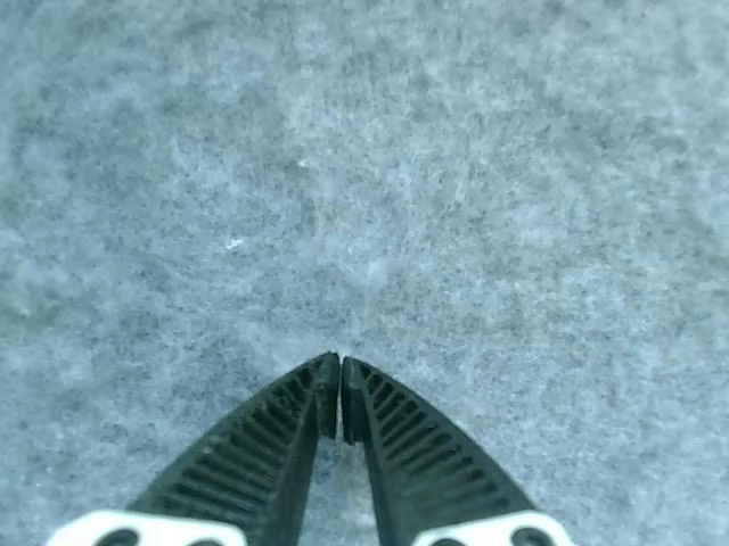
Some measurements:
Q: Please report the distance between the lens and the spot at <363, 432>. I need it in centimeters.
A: About 10.5 centimeters from the camera.
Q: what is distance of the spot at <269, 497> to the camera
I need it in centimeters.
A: Estimated at 8.2 centimeters.
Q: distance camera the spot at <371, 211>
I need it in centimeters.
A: About 14.0 centimeters from the camera.
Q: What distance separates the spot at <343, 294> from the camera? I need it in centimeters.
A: Approximately 13.7 centimeters.
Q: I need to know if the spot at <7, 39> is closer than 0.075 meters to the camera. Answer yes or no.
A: No
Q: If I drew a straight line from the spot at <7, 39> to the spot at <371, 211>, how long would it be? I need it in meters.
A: Around 0.121 meters.
